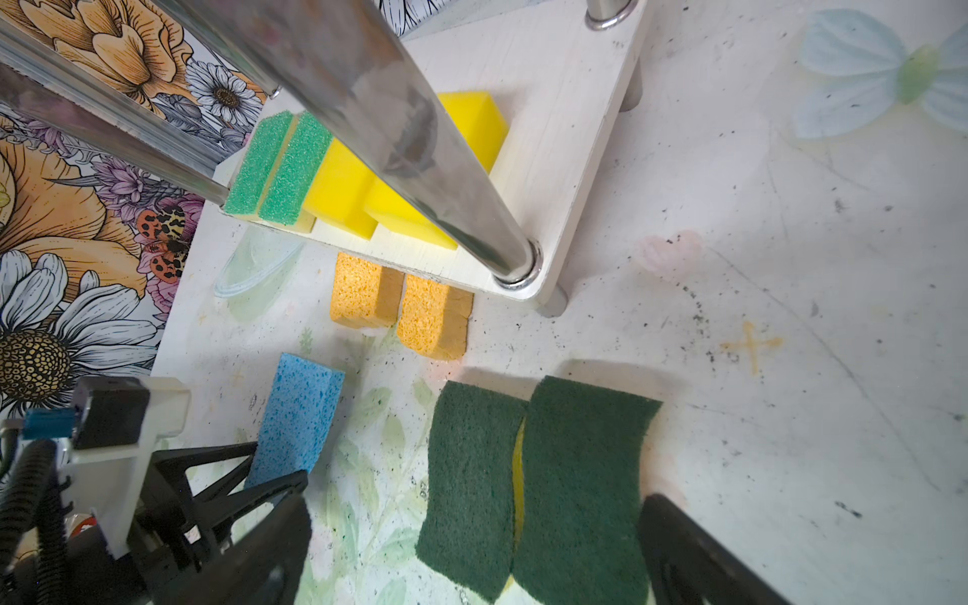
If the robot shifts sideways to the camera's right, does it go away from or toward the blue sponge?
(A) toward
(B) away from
(B)
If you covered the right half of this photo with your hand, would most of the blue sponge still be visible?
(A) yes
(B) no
(A)
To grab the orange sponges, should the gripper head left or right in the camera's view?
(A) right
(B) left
(B)
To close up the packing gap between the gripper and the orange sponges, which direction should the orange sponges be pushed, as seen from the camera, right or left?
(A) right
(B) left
(A)
